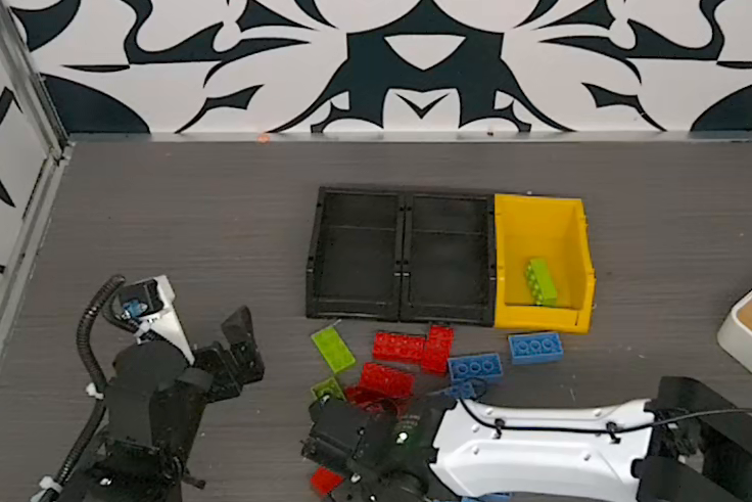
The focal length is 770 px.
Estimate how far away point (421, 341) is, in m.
0.99
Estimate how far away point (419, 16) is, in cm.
111.5
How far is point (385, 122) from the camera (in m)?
1.27
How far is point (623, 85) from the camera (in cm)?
122.7
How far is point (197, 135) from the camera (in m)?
1.28
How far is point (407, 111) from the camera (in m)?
1.26
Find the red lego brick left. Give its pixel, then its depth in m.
(396, 347), 0.985 m
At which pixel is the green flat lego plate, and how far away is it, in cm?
(328, 341), 99.6 cm
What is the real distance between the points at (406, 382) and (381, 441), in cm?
28.6
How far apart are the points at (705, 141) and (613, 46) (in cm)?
25.4
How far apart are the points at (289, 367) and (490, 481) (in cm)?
43.2
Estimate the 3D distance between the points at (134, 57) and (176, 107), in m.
0.10
